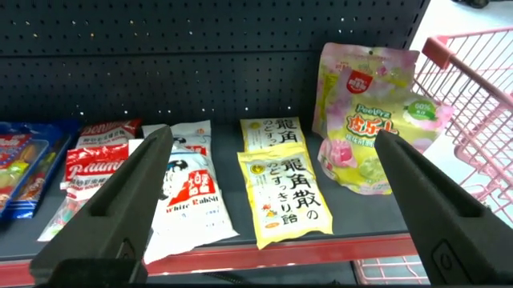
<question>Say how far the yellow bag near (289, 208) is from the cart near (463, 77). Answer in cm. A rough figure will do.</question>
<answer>29</answer>
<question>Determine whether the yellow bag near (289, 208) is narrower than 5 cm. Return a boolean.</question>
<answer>False</answer>
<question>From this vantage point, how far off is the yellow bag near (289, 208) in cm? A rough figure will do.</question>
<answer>37</answer>
